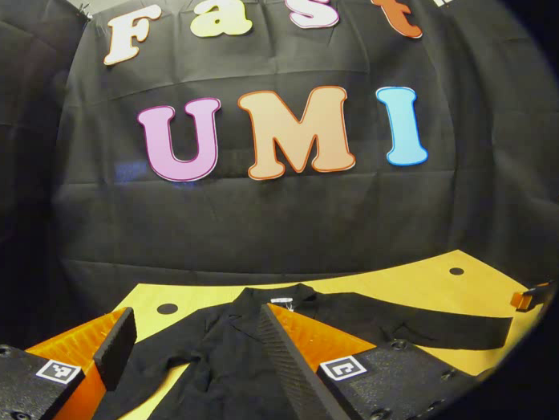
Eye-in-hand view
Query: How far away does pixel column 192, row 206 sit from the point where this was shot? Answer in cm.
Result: 75.8 centimeters.
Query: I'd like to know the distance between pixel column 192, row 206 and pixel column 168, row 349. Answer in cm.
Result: 50.8 centimeters.
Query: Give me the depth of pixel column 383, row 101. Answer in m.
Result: 0.703 meters.
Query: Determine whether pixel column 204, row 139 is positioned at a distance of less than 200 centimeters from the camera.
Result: Yes.
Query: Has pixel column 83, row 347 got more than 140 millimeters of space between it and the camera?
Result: No.
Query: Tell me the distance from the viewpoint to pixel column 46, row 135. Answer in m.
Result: 0.555 meters.
